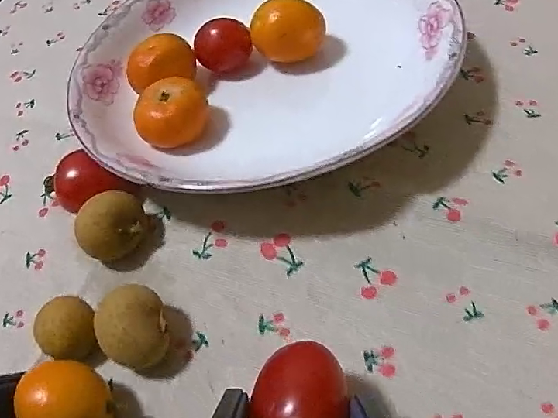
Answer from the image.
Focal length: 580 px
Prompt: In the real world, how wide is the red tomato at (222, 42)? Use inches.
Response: 1.1 inches.

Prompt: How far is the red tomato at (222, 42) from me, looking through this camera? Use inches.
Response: 10.3 inches.

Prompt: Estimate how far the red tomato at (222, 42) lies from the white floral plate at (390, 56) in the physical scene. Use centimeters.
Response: 8.1 centimeters.

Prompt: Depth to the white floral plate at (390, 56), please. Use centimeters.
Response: 26.1 centimeters.

